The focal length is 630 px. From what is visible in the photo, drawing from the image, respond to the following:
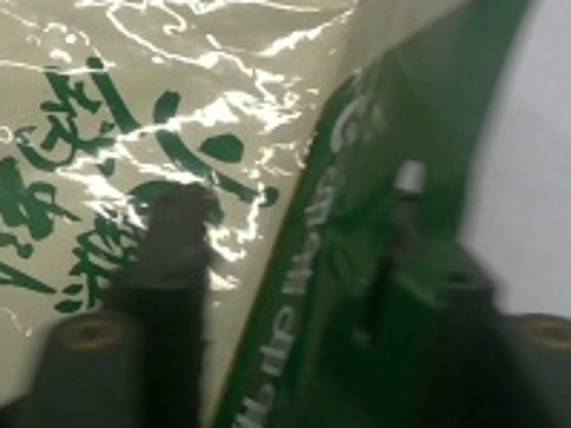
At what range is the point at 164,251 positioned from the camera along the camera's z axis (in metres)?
0.082

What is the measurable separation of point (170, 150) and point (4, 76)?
3.5 centimetres

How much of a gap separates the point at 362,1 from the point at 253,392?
8.1 centimetres

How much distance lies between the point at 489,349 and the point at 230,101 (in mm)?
72

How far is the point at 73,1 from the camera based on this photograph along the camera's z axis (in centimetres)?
12.0

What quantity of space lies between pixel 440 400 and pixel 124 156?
2.84 inches

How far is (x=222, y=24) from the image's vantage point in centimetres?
12.6

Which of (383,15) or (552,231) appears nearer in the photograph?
(383,15)

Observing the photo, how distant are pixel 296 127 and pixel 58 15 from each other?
0.171 ft

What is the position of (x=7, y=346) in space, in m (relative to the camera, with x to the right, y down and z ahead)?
(-0.049, 0.023, 0.107)

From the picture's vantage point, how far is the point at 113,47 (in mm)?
120

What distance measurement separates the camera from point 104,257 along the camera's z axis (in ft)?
0.366

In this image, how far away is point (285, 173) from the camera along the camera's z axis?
4.76 inches

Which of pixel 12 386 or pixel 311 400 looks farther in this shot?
pixel 12 386

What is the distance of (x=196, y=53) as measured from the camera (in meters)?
0.124

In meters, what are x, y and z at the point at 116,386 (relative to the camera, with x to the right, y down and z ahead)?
(-0.017, 0.017, 0.061)

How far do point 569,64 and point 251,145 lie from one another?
0.070 metres

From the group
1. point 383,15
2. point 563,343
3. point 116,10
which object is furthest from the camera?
point 116,10

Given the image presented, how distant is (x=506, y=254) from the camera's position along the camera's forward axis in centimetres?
12.4

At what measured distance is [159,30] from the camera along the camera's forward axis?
12.3 centimetres

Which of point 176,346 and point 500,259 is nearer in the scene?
point 176,346

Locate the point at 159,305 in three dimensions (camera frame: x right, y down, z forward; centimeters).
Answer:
(-1.5, 1.1, 7.5)

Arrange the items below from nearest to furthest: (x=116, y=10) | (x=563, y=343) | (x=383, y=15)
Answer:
(x=563, y=343) → (x=383, y=15) → (x=116, y=10)
